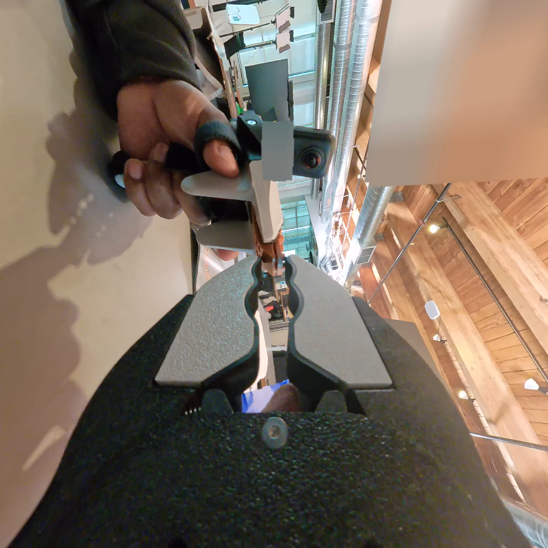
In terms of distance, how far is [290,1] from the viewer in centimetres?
430.2

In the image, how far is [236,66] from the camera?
4338 mm

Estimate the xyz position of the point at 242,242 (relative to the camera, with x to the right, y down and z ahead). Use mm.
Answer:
(-24, -25, 179)

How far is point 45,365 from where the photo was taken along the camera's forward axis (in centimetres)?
11.9

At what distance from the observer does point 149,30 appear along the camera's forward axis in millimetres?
176

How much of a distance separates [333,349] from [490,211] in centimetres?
355.4

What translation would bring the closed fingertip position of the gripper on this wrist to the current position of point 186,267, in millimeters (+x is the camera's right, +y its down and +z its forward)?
(-120, 0, 172)

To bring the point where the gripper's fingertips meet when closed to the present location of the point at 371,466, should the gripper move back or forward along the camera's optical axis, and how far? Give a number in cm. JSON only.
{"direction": "back", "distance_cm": 9.9}

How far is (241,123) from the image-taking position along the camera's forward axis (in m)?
0.165

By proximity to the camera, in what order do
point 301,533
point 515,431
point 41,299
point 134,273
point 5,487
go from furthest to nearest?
point 515,431 → point 134,273 → point 41,299 → point 5,487 → point 301,533

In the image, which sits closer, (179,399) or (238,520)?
(238,520)

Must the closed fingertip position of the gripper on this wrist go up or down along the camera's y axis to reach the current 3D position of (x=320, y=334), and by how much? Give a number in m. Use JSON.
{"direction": "down", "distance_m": 0.030}

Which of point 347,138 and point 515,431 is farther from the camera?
point 347,138

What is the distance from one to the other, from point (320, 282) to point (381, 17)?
5.807 m

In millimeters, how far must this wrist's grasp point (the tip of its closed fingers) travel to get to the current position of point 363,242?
4878

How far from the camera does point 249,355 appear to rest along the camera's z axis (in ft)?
0.231

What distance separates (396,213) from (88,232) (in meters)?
4.877

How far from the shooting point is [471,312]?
322.7cm

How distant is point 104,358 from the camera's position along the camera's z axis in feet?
0.515

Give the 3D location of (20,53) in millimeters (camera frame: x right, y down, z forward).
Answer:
(-148, -129, 134)

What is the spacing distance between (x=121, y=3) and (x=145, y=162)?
0.384 feet

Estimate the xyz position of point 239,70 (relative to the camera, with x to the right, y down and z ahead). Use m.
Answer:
(-0.690, -4.110, 4.653)

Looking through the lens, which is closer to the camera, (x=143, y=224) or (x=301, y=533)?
(x=301, y=533)

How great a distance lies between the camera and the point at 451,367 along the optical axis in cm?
379.5

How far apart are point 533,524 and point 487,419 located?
3.176 feet

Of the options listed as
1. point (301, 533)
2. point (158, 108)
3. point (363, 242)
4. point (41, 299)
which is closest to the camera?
point (301, 533)

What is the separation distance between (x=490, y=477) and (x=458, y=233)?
11.247 feet
